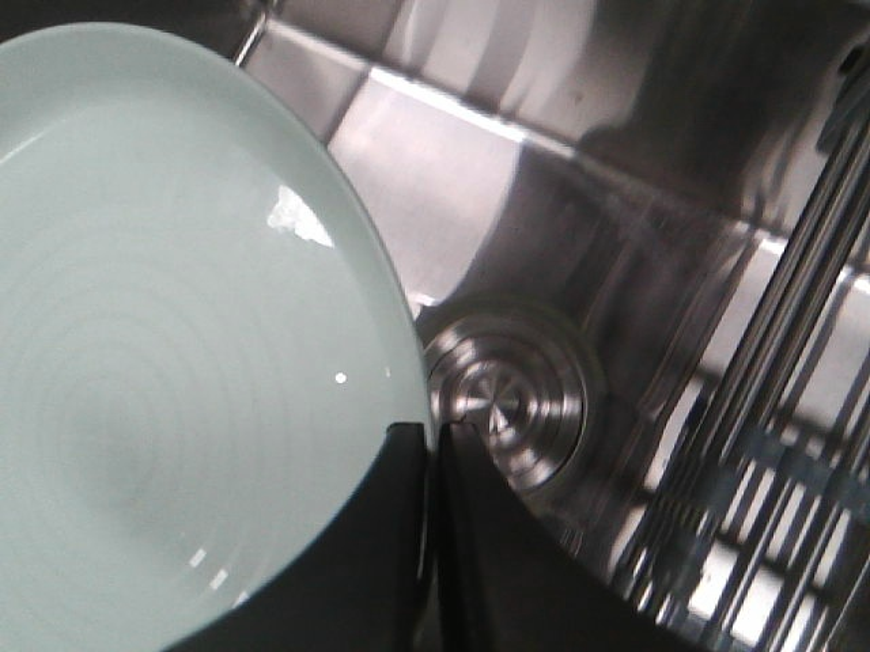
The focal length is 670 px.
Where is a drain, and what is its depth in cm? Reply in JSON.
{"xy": [514, 372], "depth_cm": 40.4}
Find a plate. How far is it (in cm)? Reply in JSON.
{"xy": [210, 353], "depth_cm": 14.8}
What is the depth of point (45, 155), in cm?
16.3
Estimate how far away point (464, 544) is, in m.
0.08
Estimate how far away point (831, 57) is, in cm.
28.0
